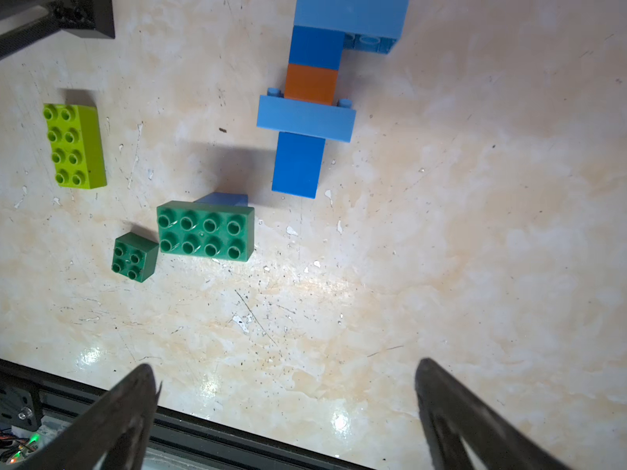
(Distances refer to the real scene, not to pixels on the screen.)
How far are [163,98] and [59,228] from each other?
0.561 feet

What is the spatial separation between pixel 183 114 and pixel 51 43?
0.408ft

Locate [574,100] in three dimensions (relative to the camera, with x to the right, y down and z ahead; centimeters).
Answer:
(17.1, -8.4, 19.3)

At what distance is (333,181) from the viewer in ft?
0.702

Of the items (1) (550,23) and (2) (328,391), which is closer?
(1) (550,23)

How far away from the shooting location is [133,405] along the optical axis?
2.96 inches

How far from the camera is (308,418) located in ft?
0.947

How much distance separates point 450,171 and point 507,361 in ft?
0.546

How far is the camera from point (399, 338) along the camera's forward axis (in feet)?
0.829

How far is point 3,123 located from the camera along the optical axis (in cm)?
21.0

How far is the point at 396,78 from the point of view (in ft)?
0.627

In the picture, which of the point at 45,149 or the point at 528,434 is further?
the point at 528,434

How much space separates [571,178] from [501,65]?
9.0cm

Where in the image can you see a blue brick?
(221, 198)

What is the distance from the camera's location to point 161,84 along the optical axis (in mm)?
197

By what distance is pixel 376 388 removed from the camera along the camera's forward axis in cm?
27.1

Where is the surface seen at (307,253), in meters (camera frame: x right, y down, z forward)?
(-0.007, 0.015, 0.233)

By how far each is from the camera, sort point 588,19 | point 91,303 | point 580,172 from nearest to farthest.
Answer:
point 588,19
point 580,172
point 91,303
